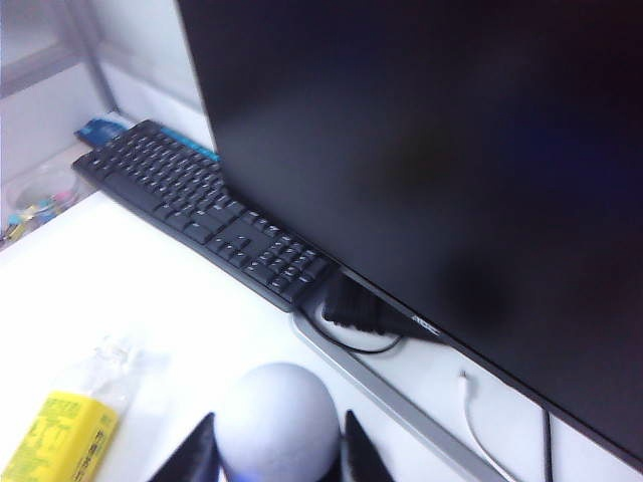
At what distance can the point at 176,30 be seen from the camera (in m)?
0.591

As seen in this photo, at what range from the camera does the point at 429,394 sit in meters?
0.435

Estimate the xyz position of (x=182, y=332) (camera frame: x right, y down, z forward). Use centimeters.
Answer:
(-15.9, 10.2, 50.2)

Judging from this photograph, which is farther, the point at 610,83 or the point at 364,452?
the point at 610,83

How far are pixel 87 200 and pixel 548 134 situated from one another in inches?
24.76

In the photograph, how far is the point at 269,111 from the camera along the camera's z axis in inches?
13.99

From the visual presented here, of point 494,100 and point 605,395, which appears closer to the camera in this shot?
point 494,100

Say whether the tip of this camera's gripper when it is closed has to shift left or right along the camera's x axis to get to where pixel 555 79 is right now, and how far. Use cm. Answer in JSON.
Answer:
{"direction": "right", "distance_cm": 10.4}

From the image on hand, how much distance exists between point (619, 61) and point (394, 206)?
16.6 cm

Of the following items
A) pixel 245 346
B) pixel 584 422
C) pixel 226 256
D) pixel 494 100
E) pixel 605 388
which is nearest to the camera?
pixel 494 100

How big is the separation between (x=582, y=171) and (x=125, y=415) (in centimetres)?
44.1

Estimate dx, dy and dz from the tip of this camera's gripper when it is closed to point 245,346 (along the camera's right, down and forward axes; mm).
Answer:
(-78, 77, 391)

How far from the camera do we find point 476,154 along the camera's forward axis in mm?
241

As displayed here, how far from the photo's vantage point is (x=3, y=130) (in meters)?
0.711

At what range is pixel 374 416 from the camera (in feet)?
1.411

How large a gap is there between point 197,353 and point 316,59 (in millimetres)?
335

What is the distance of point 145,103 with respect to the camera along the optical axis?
0.749 meters

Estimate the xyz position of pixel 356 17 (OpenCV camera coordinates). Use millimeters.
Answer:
(15, -118, 243)

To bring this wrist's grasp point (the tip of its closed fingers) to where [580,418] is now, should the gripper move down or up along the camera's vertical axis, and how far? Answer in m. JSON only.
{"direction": "down", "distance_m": 0.087}

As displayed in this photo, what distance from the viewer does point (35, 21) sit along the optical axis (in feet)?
2.319

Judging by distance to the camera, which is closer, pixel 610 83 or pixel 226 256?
pixel 610 83

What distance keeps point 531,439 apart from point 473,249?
22.3 centimetres

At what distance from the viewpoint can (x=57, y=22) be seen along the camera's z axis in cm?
72.1

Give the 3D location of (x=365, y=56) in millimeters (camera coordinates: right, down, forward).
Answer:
(21, -102, 255)

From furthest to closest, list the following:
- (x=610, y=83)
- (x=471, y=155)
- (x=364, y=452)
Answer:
1. (x=471, y=155)
2. (x=610, y=83)
3. (x=364, y=452)

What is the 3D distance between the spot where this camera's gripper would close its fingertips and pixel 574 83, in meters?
0.174

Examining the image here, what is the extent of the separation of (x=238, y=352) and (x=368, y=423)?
152 millimetres
